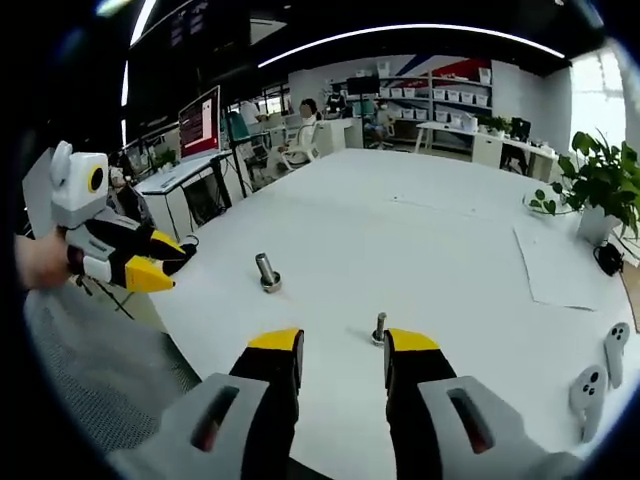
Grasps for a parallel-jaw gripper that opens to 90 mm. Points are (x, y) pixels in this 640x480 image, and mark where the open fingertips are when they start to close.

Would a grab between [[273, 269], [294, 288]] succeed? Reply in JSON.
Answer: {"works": false, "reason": "finger_hits_object"}

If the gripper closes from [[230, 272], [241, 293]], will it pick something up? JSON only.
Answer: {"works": false, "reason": "misses"}

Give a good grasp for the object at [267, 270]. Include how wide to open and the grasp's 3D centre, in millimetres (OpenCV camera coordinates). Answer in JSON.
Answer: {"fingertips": [[255, 281], [277, 262]], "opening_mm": 51, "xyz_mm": [-108, 53, 320]}

